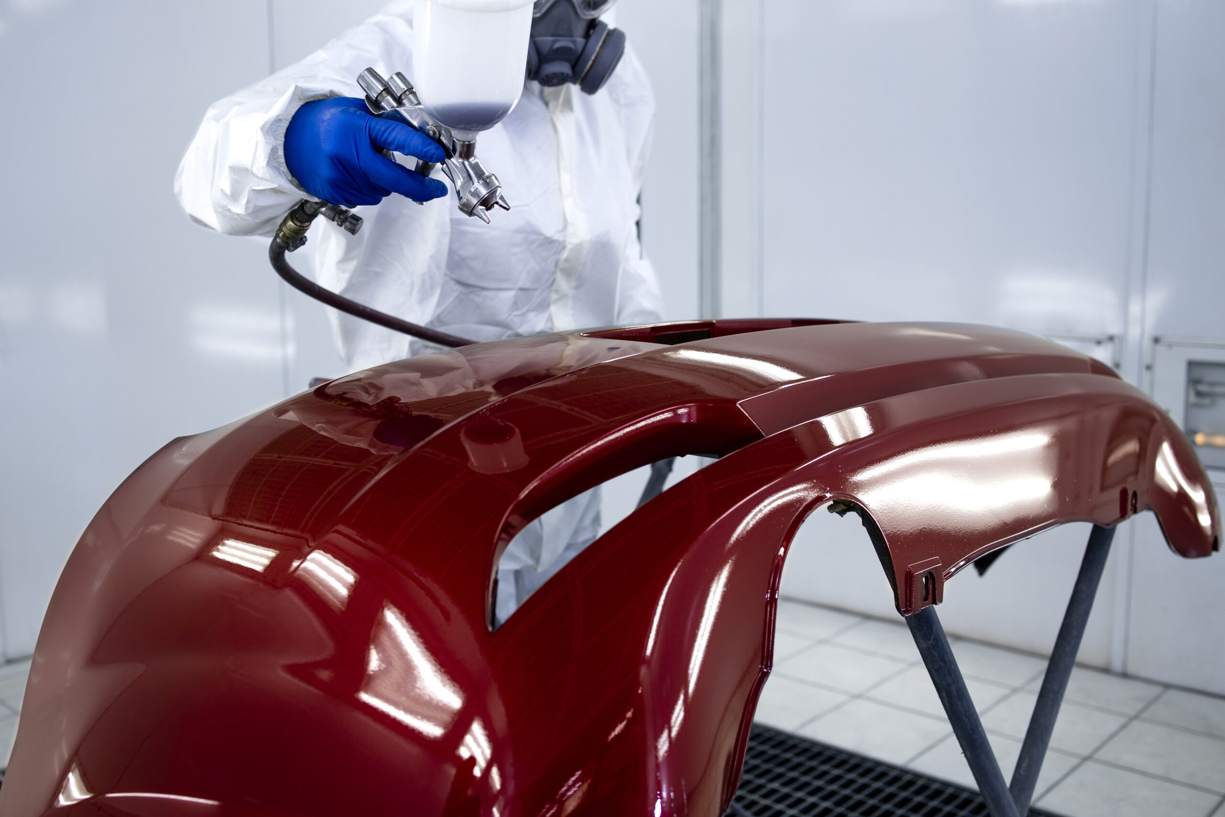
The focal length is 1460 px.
Camera distance of the blue latex glove seen at (355, 154)? Answer: approximately 46.6 inches
I'd like to know which is nearer the camera: the spot at pixel (760, 542) or the black hose seen at (352, 304). Answer: the spot at pixel (760, 542)
In this picture, how far from the camera is the spot at pixel (549, 259)? Answer: approximately 59.9 inches
What's the range from the camera to the hose fitting seen at (307, 218)? Answer: approximately 49.6 inches
Depth to the spot at pixel (895, 538), please. Answer: approximately 37.0 inches
Is the spot at pixel (668, 412) at less than 70 inches from the camera? True or false? Answer: true
The blue latex glove seen at (355, 154) is how far from the hose fitting seen at (307, 218)? Answer: approximately 4.0 inches
Compute the norm of the vector from the spot at pixel (895, 538) to the black hose seen at (352, 304). Answer: approximately 24.1 inches
